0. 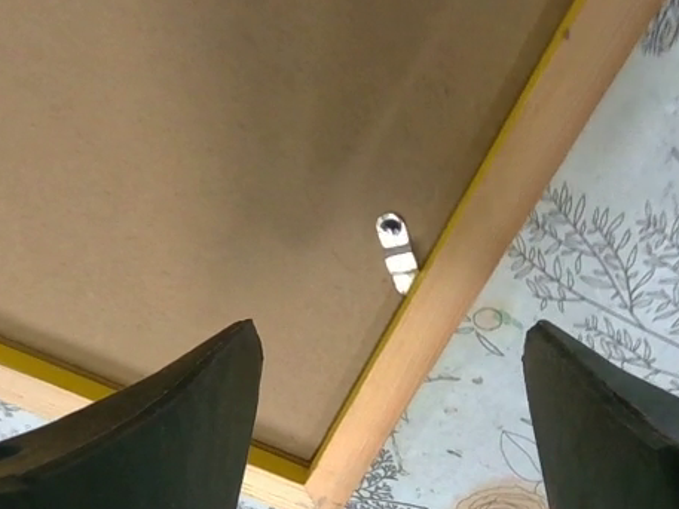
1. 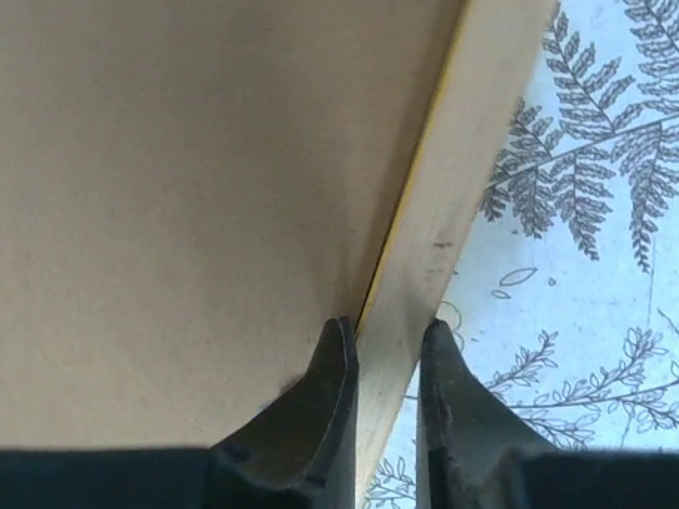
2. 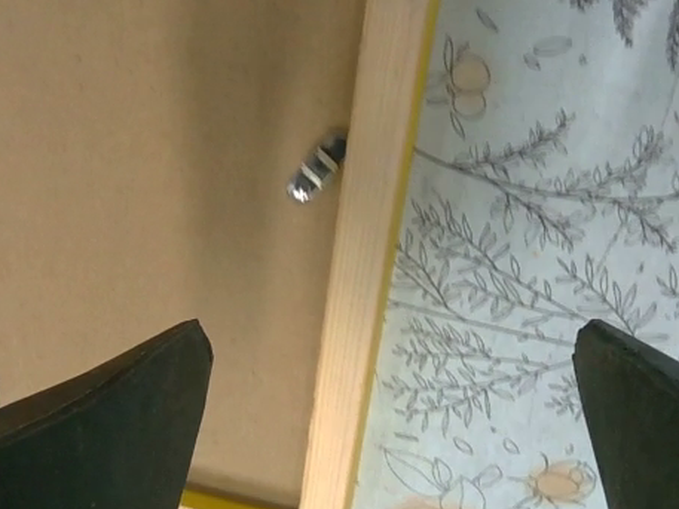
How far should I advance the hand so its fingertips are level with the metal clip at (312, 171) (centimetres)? 5.0
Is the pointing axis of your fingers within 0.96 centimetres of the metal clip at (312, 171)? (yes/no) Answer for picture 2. no
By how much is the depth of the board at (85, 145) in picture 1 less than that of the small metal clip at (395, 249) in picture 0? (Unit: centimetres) 2.6
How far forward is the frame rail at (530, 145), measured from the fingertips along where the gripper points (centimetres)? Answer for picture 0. 3.4
